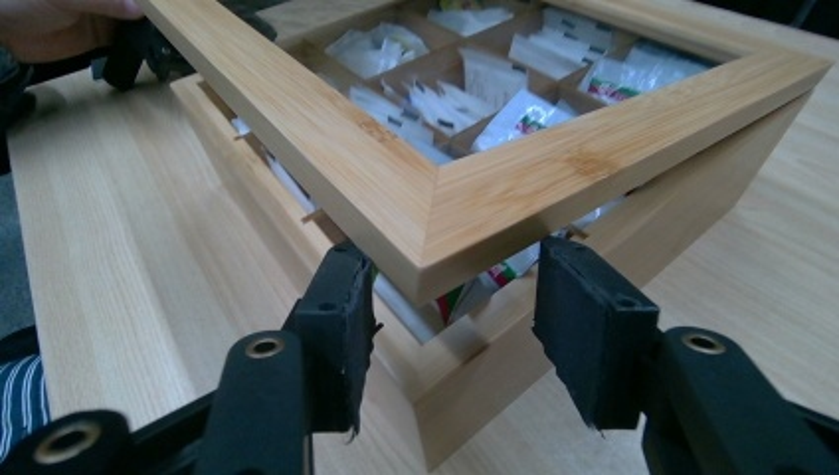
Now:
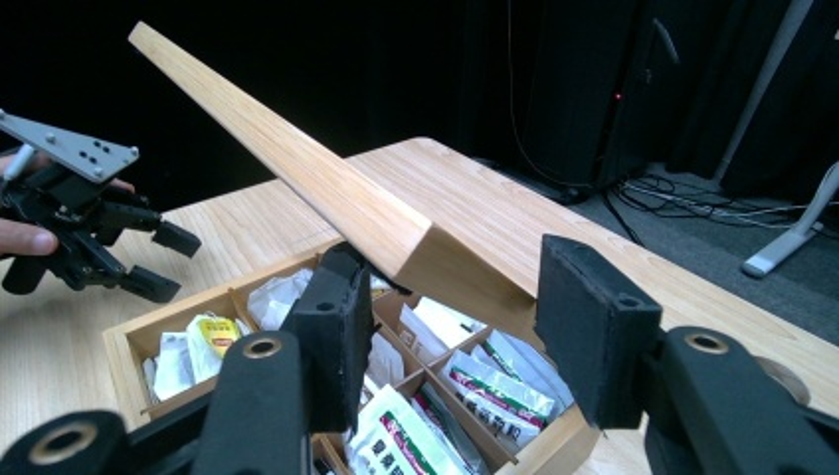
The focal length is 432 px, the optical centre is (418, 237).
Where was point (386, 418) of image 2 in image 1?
[525, 124]
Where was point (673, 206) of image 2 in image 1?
hidden
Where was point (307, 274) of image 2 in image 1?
[388, 26]
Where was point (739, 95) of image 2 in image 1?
out of view
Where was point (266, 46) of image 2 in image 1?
out of view
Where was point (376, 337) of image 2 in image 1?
[487, 71]
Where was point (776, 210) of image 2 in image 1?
out of view
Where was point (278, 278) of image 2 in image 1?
[354, 30]
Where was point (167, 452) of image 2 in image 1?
on the gripper
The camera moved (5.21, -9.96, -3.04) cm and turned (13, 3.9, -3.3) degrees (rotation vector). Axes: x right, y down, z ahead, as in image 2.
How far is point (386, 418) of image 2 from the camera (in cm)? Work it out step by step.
Same point in image 1: (525, 124)
Lens distortion: small
With the camera's turn undone = (525, 124) rotated by (-13, -3.9, 3.3) degrees = (495, 231)
Disparity in y = 231 − 418 = -187 px
Pixels from centre = 231 − 237 = -6 px
Depth = (focal length × move down − pixels from centre × move ahead) ÷ disparity = (432 × (-9.96) − (-6) × (-3.04)) ÷ (-187) = (-4302.72 − 18.24) ÷ (-187) = -4320.96 ÷ (-187) = 23.1 cm
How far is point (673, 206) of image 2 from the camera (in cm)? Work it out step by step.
Same point in image 1: hidden, so can't triangulate
Estimated depth ≈ 182.9 cm
